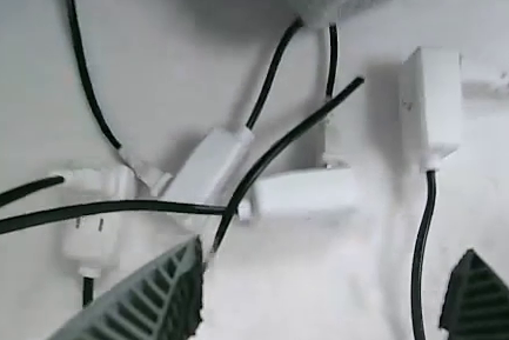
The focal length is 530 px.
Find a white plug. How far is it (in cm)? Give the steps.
Position in the image: (429, 75)
Endpoints: (431, 48), (431, 170)
Span in pixels = 170 − 48 = 122 px
Physical span ≈ 5.8 cm
Depth = focal length × physical span ÷ span in pixels = 530 × 5.8 ÷ 122 = 25.2 cm
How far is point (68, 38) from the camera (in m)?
0.31
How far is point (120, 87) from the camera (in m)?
0.30
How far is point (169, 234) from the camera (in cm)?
27.6
